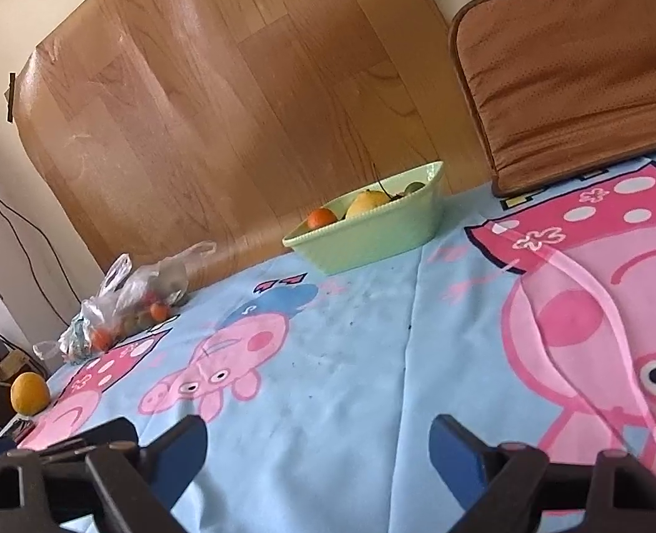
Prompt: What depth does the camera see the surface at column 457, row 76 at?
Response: 57.1 cm

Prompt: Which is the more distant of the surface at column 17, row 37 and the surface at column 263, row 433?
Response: the surface at column 17, row 37

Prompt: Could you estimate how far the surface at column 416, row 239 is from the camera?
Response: 45.1 cm

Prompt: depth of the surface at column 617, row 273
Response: 25.0 cm

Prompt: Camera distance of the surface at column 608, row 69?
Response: 48.7 cm

